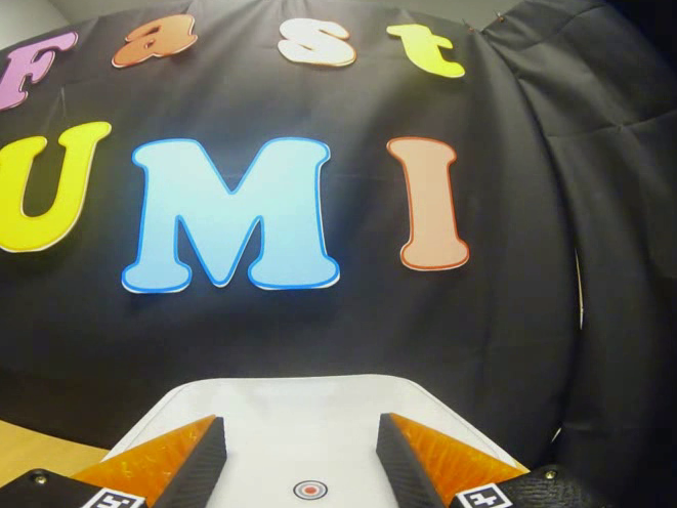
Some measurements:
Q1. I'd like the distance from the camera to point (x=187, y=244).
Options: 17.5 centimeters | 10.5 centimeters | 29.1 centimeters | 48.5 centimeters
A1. 48.5 centimeters

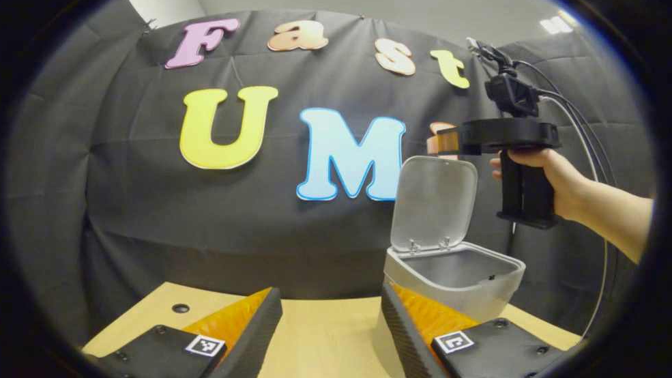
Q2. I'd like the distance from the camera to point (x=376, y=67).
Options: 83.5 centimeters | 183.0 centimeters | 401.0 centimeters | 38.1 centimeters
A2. 83.5 centimeters

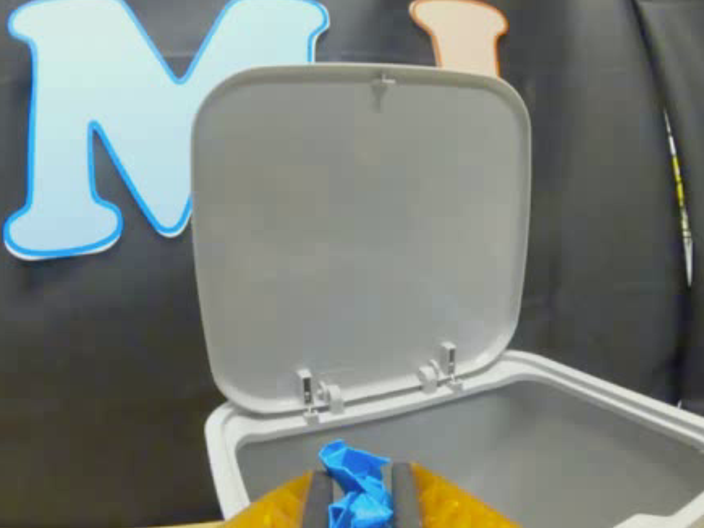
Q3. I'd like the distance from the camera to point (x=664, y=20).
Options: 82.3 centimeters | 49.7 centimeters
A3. 82.3 centimeters

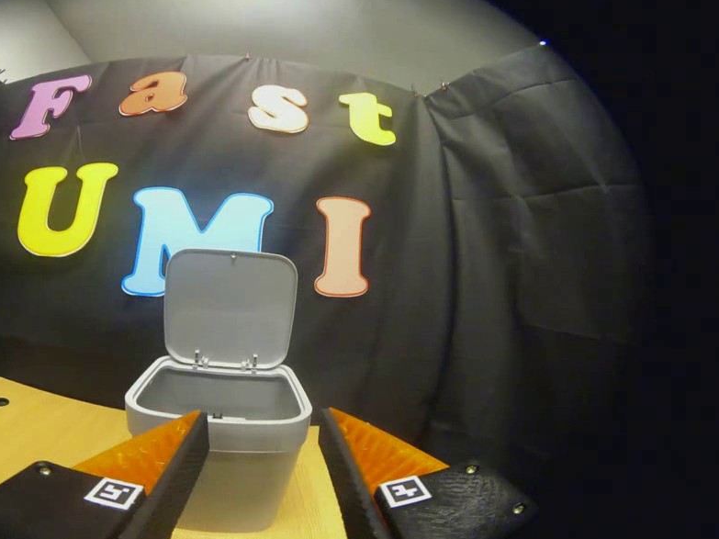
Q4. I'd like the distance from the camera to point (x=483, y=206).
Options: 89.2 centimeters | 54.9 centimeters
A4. 89.2 centimeters

